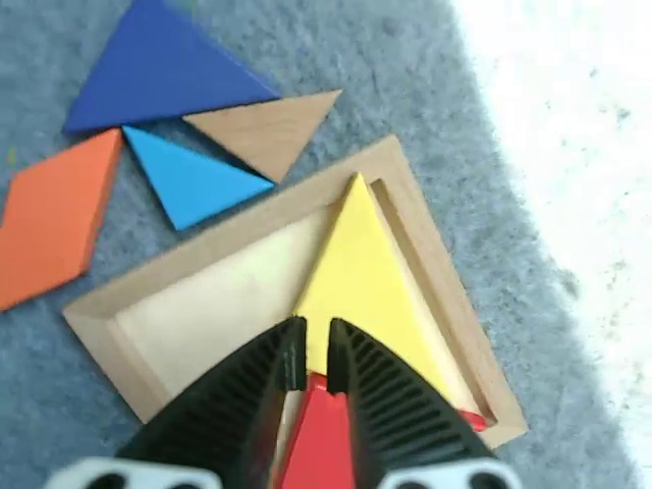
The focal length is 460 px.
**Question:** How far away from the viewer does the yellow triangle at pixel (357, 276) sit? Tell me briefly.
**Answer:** The depth is 0.155 m.

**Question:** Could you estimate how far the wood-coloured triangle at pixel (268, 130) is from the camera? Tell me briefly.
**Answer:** The depth is 0.141 m.

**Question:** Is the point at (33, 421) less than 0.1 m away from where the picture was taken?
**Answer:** no

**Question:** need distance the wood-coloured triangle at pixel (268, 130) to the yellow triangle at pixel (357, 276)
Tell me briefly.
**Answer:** Close to 0.055 m.

